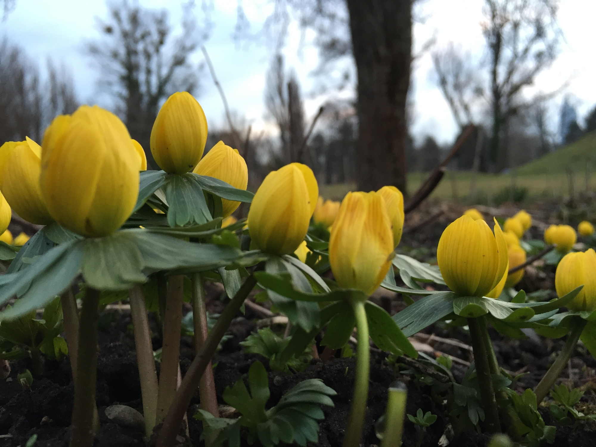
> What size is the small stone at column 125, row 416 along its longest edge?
0.011 metres.
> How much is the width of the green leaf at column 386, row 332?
0.007 metres.
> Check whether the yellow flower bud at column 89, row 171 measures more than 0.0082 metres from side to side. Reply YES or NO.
YES.
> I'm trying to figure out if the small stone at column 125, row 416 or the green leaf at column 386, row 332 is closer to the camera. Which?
The green leaf.
